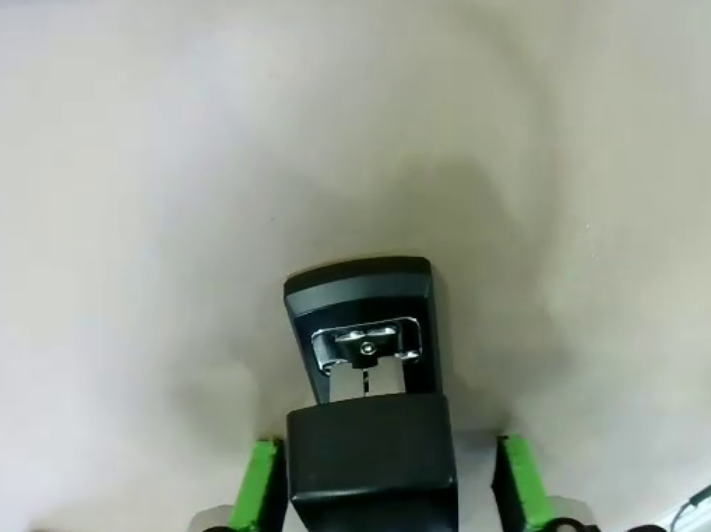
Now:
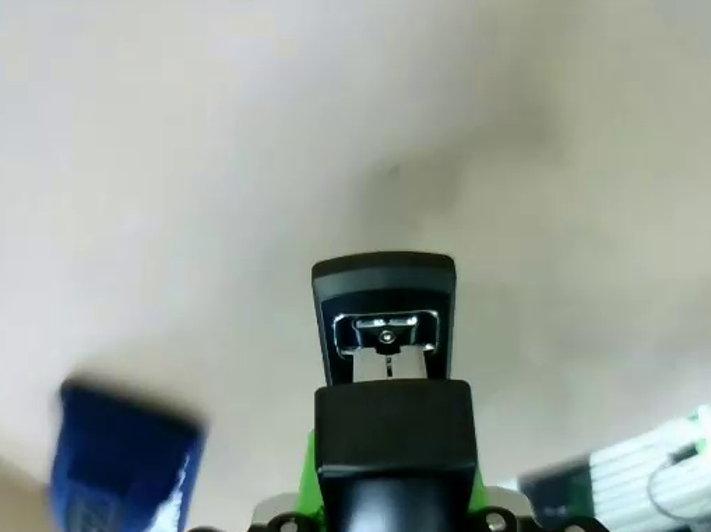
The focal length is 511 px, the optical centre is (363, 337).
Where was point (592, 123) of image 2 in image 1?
[617, 175]
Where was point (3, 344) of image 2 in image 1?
out of view
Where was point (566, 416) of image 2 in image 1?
[596, 509]
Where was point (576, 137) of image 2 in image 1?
[597, 197]
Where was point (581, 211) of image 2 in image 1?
[608, 288]
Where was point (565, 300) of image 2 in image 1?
[591, 394]
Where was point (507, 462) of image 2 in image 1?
out of view
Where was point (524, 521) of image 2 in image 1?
on the gripper
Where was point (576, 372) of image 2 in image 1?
[606, 464]
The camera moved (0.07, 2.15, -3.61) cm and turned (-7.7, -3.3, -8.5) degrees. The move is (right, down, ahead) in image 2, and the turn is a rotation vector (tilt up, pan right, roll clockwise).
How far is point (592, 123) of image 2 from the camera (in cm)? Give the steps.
In image 1: (617, 175)
Lens distortion: too large to triangulate
Depth ≈ 12.3 cm
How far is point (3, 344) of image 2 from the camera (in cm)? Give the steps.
In image 1: out of view, so can't triangulate
Depth ≈ 23.3 cm
